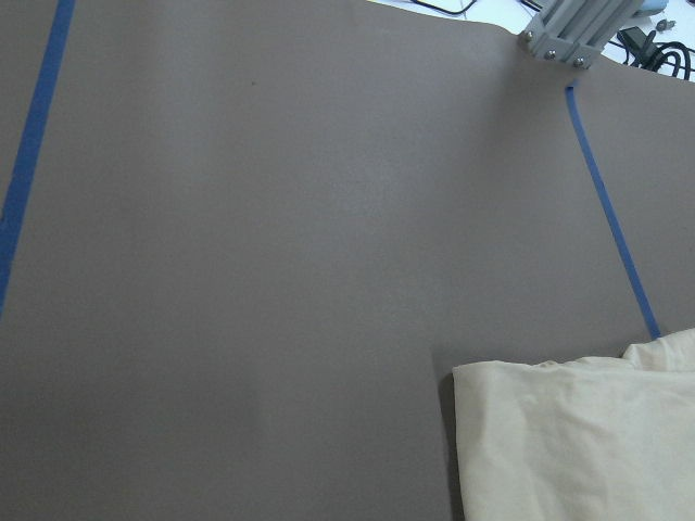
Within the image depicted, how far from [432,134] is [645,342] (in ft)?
0.68

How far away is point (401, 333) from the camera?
0.29 meters

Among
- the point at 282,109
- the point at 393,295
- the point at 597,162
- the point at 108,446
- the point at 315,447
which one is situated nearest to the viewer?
the point at 108,446

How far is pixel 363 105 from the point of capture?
364mm

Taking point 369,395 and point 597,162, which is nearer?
point 369,395

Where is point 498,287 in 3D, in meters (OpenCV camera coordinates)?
(0.098, 0.015, 0.329)

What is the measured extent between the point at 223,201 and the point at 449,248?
14.6 cm

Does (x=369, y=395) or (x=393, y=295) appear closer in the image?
(x=369, y=395)

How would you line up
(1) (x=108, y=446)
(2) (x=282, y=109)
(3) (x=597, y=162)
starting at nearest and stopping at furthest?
1. (1) (x=108, y=446)
2. (2) (x=282, y=109)
3. (3) (x=597, y=162)

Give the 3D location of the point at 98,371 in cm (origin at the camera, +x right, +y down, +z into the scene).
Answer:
(-11.5, 5.0, 23.2)

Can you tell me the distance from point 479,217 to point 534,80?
174 millimetres

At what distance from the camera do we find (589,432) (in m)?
0.30

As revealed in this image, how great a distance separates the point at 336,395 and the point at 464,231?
0.480 feet

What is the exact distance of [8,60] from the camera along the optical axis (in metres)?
0.29

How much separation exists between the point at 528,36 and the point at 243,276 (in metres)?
0.35

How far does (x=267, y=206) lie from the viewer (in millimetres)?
301

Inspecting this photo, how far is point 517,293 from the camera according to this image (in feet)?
1.08

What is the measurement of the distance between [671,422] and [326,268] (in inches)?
9.49

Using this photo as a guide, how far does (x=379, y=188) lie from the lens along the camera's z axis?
0.33 metres

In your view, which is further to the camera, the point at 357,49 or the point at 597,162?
the point at 597,162

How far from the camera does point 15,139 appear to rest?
0.887 ft

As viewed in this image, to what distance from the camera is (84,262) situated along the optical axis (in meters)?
0.25

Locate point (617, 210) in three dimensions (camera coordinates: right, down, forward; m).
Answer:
(0.214, -0.042, 0.400)
